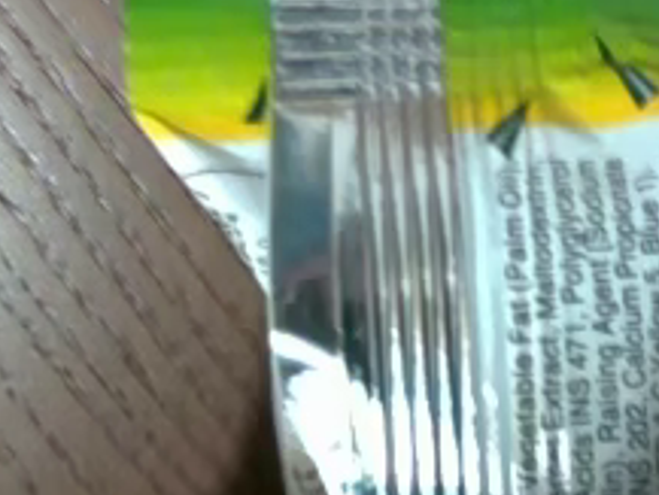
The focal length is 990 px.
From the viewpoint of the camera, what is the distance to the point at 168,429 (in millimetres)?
96

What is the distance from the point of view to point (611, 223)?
0.067 meters

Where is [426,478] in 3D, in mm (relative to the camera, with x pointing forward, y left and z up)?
(67, -7, -16)

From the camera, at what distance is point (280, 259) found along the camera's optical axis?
70 mm

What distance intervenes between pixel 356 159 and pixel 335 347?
0.52 inches

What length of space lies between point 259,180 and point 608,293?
0.026m

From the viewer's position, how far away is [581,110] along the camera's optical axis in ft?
0.228

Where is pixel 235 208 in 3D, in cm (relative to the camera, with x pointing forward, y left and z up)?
(7.2, 0.6, 0.3)

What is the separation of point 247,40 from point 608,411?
0.037 m

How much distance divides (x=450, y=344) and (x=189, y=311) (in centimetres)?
3.3

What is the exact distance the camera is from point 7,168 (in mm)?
90

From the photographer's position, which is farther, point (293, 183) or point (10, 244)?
point (10, 244)

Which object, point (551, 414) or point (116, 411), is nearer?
point (551, 414)

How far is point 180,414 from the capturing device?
9.5 centimetres

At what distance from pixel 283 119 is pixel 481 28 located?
1.6cm

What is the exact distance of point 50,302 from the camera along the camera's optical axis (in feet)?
0.305

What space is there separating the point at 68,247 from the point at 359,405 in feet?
0.119

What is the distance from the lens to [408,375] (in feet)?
0.220

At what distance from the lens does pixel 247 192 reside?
0.235ft

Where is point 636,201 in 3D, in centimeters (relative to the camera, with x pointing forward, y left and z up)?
(6.7, -2.1, 0.3)
